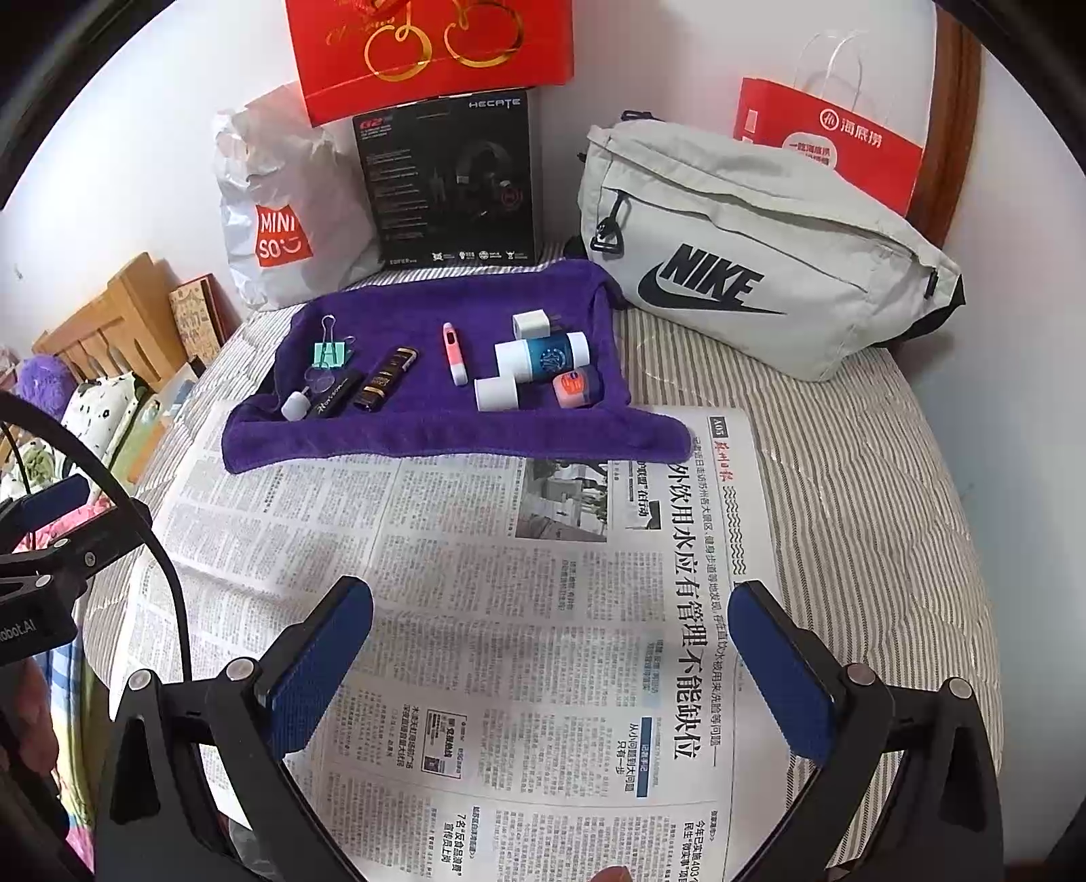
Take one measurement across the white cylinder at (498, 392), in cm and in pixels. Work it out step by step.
Actual size ≈ 3.2 cm
Edges: (476, 395), (517, 391)
Size in pixels = √((517 − 476)² + (395 − 391)²) = 41 px
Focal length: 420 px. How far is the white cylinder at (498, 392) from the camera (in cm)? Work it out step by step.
Distance = focal length × actual size / size in pixels = 420 × 3.2 / 41 = 32.8 cm
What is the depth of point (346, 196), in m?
0.395
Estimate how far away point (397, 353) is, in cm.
37.2
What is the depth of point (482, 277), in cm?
41.0
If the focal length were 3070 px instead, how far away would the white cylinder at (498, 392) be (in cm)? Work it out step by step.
Distance = focal length × actual size / size in pixels = 3070 × 3.2 / 41 = 239.6 cm
